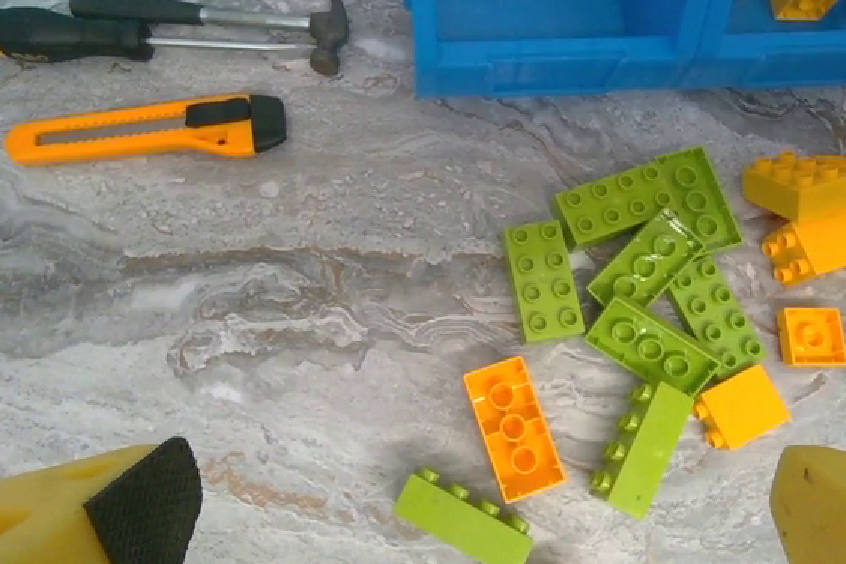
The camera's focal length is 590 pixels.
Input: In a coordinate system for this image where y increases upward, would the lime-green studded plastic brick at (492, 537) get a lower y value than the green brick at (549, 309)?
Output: yes
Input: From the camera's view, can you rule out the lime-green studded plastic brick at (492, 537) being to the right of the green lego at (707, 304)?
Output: yes
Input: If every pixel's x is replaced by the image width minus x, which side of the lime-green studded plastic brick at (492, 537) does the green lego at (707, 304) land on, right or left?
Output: left
